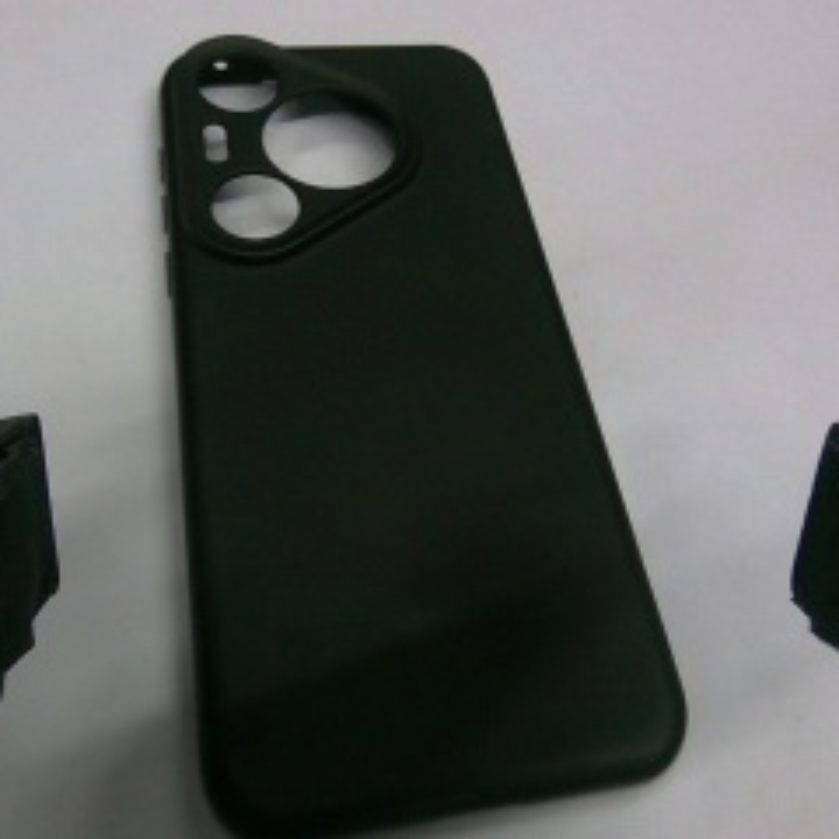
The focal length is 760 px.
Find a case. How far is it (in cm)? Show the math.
Location: (400, 435)
Edges: (183, 442), (591, 416)
Apparent size = √((591 − 183)² + (442 − 416)²) = 409 px
True size ≈ 7.5 cm
Distance = focal length × true size ÷ apparent size = 760 × 7.5 ÷ 409 = 13.9 cm
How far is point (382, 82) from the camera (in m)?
0.174
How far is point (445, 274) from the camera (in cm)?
15.2
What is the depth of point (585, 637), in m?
0.124
